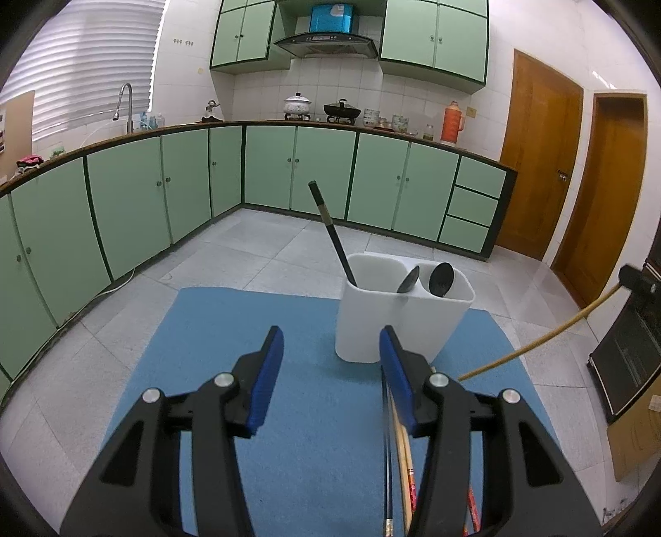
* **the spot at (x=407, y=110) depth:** 1.82 m
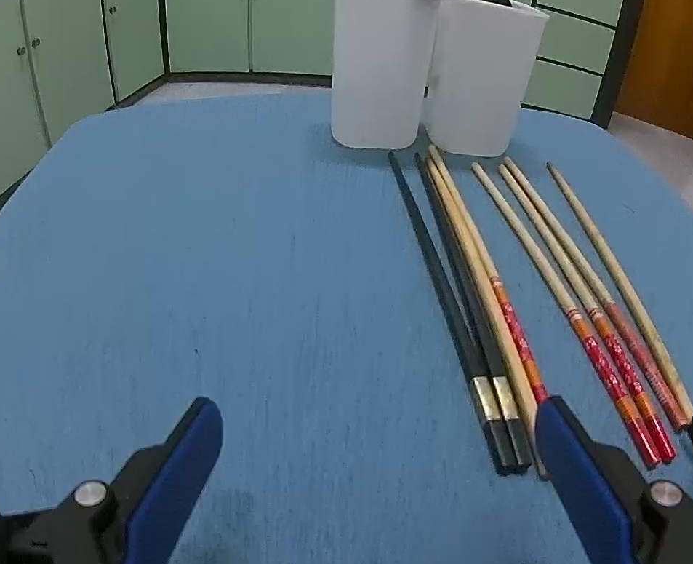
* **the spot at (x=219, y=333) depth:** 0.19 m
